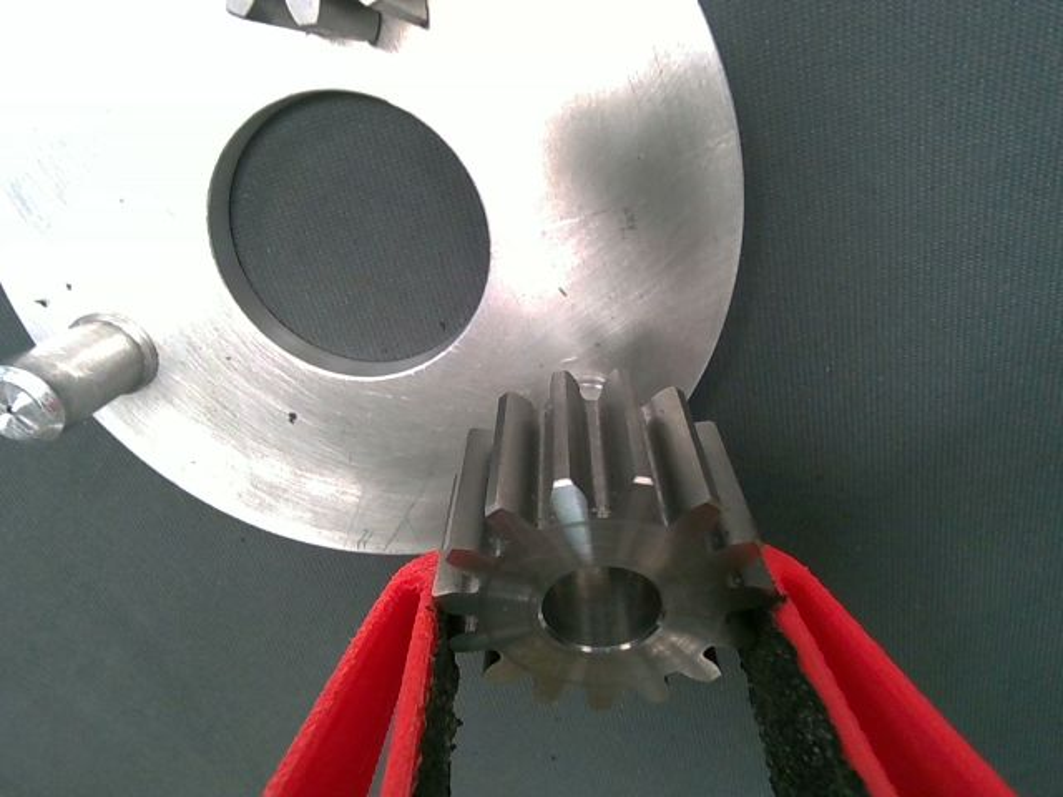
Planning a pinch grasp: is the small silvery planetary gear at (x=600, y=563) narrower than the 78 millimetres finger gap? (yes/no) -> Yes
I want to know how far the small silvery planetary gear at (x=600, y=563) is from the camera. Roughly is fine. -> 0.08 metres
